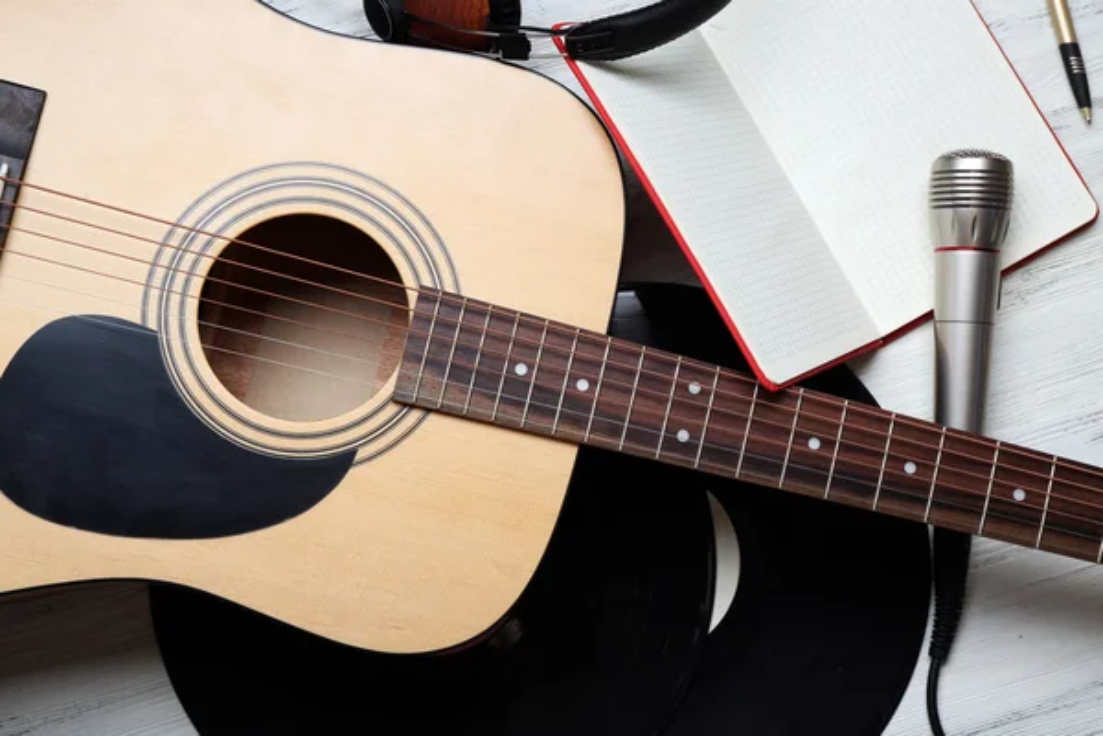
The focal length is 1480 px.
### Give me the range from the camera to the lined notebook page seen at (x=734, y=207).
1: 0.364 metres
2: 0.082 metres
3: 0.764 metres
4: 0.173 metres
3

### How long is the lined notebook page seen at (x=734, y=207), measured along its longest visible side?
1: 0.182 metres
2: 0.332 metres
1

### Okay, and how long is the fret seen at (x=523, y=376)?
1: 0.053 metres
2: 0.092 metres
1

### Can you estimate how wide the guitar sound hole actually is?
1: 0.039 metres
2: 0.107 metres
3: 0.065 metres
2

